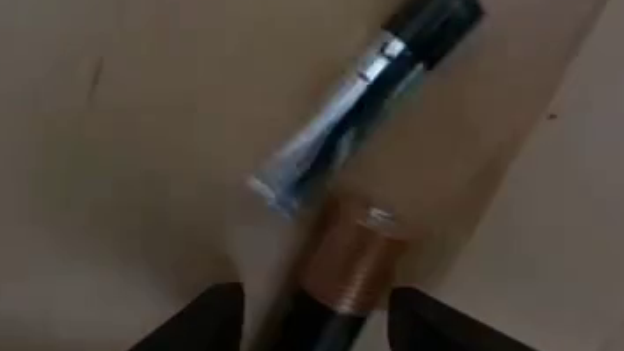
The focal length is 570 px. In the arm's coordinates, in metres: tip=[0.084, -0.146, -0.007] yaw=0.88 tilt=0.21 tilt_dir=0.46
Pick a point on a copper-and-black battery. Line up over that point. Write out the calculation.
Copper-and-black battery: at (318, 327)
Going straight down, the gripper lands at: (310, 310)
Error right in the picture ≈ 0.001 m
Error up in the picture ≈ -0.001 m
Picture right, in the arm's axes = (cos(yaw), sin(yaw)) = (cos(0.88), sin(0.88)) = (0.637, 0.771)
Picture up, in the arm's axes = (-sin(yaw), cos(yaw)) = (-0.771, 0.637)
Move = error right × picture right + error up × picture up = 0.001 × (0.637, 0.771) + (-0.001) × (-0.771, 0.637) = (0.001, 0.000) m
Target = tip + move = (0.084, -0.146) + (0.001, 0.000) = (0.085, -0.146) m
Length of the move = √(0.001² + 0.000²) = 0.001 m
Lined up already (within 0.02 m)? 0.001 < 0.02, so yes
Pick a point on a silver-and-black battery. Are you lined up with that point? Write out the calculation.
Silver-and-black battery: at (369, 89)
Going straight down, the gripper lands at: (310, 310)
Error right in the picture ≈ 0.008 m
Error up in the picture ≈ 0.043 m
Picture right, in the arm's axes = (cos(yaw), sin(yaw)) = (cos(0.88), sin(0.88)) = (0.637, 0.771)
Picture up, in the arm's axes = (-sin(yaw), cos(yaw)) = (-0.771, 0.637)
Move = error right × picture right + error up × picture up = 0.008 × (0.637, 0.771) + 0.043 × (-0.771, 0.637) = (-0.028, 0.034) m
Target = tip + move = (0.084, -0.146) + (-0.028, 0.034) = (0.056, -0.112) m
Length of the move = √((-0.028)² + 0.034²) = 0.044 m
Lined up (within 0.02 m)? 0.044 ≥ 0.02, so no
